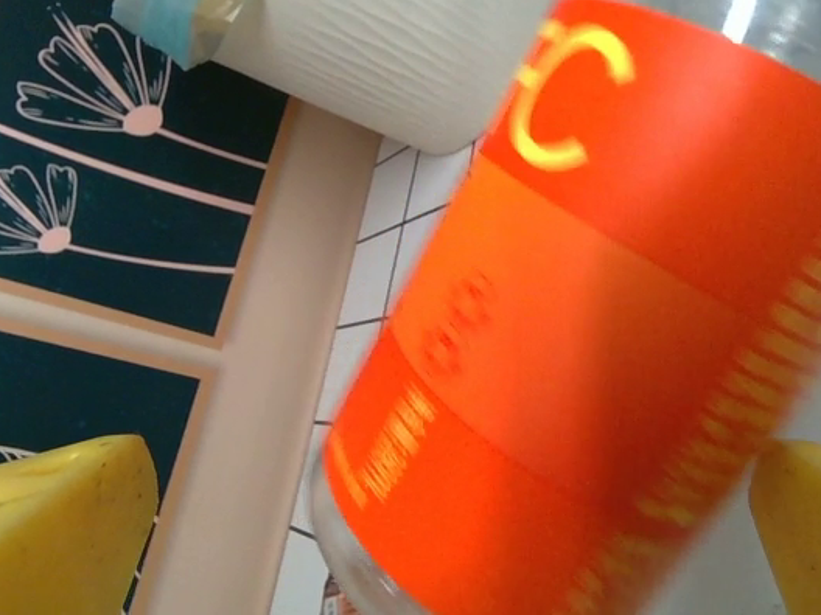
Straight-line distance, gripper fingertips to the cream bin at (383, 10), in m? -> about 0.435 m
